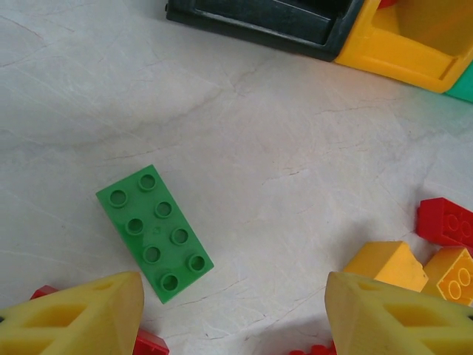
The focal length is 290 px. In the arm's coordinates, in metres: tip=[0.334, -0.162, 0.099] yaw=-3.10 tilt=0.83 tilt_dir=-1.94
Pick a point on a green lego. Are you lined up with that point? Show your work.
Green lego: pixel (138, 203)
Going straight down, the gripper lands at: (187, 279)
Offset right in the image ~ -0.028 m
Offset up in the image ~ 0.036 m
Image right, in the arm's axes = (cos(yaw), sin(yaw)) = (cos(-3.10), sin(-3.10)) = (-0.999, -0.042)
Image up, in the arm's axes = (-sin(yaw), cos(yaw)) = (0.042, -0.999)
Move = offset right * image right + offset up * image up = -0.028 * (-0.999, -0.042) + 0.036 * (0.042, -0.999) = (0.029, -0.035) m
New position = tip + move = (0.334, -0.162) + (0.029, -0.035) = (0.363, -0.197) m
Length of the move = sqrt(0.029**2 + (-0.035)**2) = 0.045 m
Lined up (within 0.02 m)? 0.045 >= 0.02, so no
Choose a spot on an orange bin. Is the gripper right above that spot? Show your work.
Orange bin: pixel (389, 44)
Going straight down, the gripper lands at: (187, 279)
Offset right in the image ~ 0.137 m
Offset up in the image ~ 0.160 m
Image right, in the arm's axes = (cos(yaw), sin(yaw)) = (cos(-3.10), sin(-3.10)) = (-0.999, -0.042)
Image up, in the arm's axes = (-sin(yaw), cos(yaw)) = (0.042, -0.999)
Move = offset right * image right + offset up * image up = 0.137 * (-0.999, -0.042) + 0.160 * (0.042, -0.999) = (-0.130, -0.166) m
New position = tip + move = (0.334, -0.162) + (-0.130, -0.166) = (0.204, -0.328) m
Length of the move = sqrt((-0.130)**2 + (-0.166)**2) = 0.211 m
Lined up (within 0.02 m)? 0.211 >= 0.02, so no
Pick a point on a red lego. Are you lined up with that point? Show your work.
Red lego: pixel (444, 222)
Going straight down, the gripper lands at: (187, 279)
Offset right in the image ~ 0.203 m
Offset up in the image ~ 0.037 m
Image right, in the arm's axes = (cos(yaw), sin(yaw)) = (cos(-3.10), sin(-3.10)) = (-0.999, -0.042)
Image up, in the arm's axes = (-sin(yaw), cos(yaw)) = (0.042, -0.999)
Move = offset right * image right + offset up * image up = 0.203 * (-0.999, -0.042) + 0.037 * (0.042, -0.999) = (-0.201, -0.045) m
New position = tip + move = (0.334, -0.162) + (-0.201, -0.045) = (0.133, -0.207) m
Length of the move = sqrt((-0.201)**2 + (-0.045)**2) = 0.206 m
Lined up (within 0.02 m)? 0.206 >= 0.02, so no
